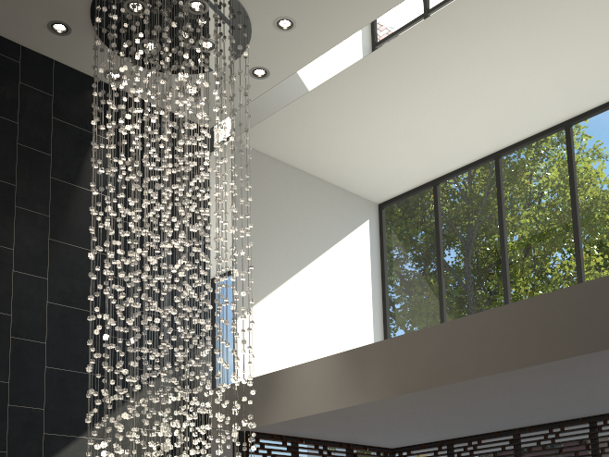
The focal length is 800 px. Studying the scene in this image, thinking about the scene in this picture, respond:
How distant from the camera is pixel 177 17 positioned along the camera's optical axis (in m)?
7.26

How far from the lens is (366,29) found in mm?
7409

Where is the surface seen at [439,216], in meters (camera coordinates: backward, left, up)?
(-9.67, -1.59, 0.14)

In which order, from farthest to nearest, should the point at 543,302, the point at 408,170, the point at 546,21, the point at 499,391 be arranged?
the point at 408,170 > the point at 546,21 > the point at 499,391 > the point at 543,302

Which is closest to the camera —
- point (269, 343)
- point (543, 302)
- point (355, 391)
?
point (543, 302)

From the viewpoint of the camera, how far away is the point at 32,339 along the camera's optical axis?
6670 mm

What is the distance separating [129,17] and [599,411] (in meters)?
5.17

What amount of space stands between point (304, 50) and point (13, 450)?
13.9ft

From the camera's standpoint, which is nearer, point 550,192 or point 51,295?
point 51,295

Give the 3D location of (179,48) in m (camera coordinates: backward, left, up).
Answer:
(-7.63, 1.07, 1.49)

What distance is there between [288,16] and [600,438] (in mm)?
4666

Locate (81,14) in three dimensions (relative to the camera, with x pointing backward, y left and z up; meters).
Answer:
(-7.25, 1.79, 1.66)

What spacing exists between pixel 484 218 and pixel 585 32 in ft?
7.70

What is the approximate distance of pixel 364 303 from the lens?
9691 mm

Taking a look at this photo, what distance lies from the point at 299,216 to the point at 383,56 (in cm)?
225

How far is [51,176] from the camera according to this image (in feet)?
24.1

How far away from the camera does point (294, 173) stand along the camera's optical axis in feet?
31.3

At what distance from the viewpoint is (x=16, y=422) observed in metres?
6.31

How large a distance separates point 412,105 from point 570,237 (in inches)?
81.6

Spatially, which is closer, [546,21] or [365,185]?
[546,21]

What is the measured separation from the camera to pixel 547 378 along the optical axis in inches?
232

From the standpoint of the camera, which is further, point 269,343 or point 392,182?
point 392,182

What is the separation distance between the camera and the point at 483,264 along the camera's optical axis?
8993 millimetres
